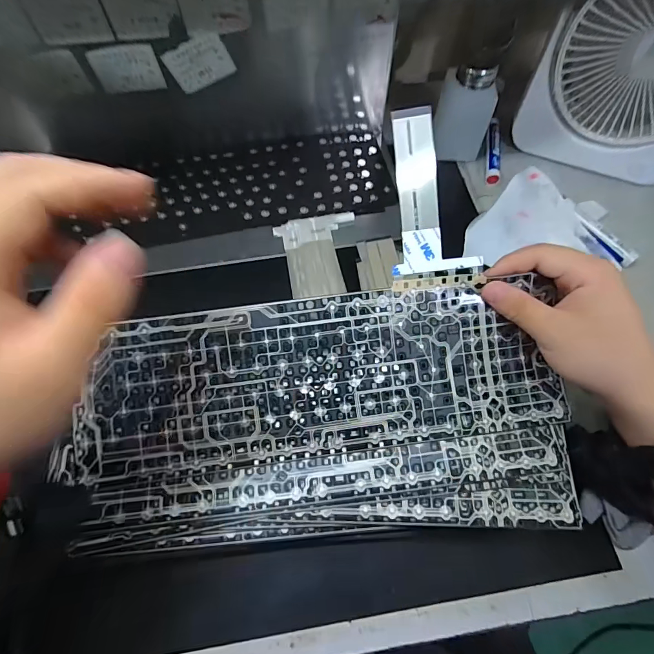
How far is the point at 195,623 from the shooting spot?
0.255 meters

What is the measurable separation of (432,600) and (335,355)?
0.193 meters

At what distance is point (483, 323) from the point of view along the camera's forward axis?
0.288 m

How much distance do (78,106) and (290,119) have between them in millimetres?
232

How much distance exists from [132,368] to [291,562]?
0.188 m

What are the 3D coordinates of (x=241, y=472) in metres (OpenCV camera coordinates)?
(-0.063, 0.108, 0.276)

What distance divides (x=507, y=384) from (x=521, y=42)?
0.513m

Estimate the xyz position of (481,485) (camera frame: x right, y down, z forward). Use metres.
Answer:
(0.112, 0.116, 0.264)

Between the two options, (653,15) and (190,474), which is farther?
(653,15)

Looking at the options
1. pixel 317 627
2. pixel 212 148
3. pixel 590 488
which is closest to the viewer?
pixel 317 627

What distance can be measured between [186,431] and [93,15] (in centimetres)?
37.0

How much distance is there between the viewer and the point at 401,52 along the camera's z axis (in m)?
0.563

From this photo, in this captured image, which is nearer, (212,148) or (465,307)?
(465,307)

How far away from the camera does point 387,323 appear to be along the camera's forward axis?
28.7 cm

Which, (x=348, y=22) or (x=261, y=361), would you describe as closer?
(x=261, y=361)

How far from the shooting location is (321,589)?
0.880ft

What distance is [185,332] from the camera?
287 millimetres

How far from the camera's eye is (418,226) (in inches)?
10.88

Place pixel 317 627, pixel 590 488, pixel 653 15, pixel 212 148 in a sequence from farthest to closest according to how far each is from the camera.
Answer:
pixel 212 148 > pixel 653 15 > pixel 590 488 > pixel 317 627

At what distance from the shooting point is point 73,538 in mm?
253

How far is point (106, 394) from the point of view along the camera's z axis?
284 mm

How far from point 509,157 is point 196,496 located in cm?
52.1

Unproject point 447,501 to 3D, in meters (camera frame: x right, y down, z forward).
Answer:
(0.087, 0.125, 0.261)
